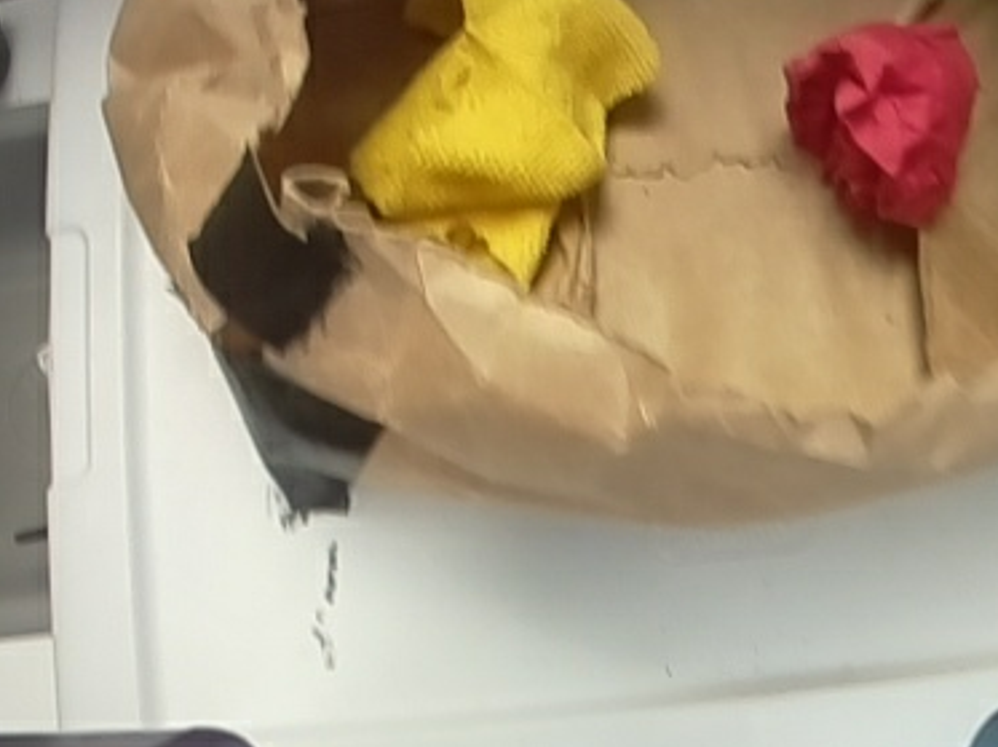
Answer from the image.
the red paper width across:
2.1 inches
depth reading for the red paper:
9.2 inches
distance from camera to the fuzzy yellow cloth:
9.5 inches
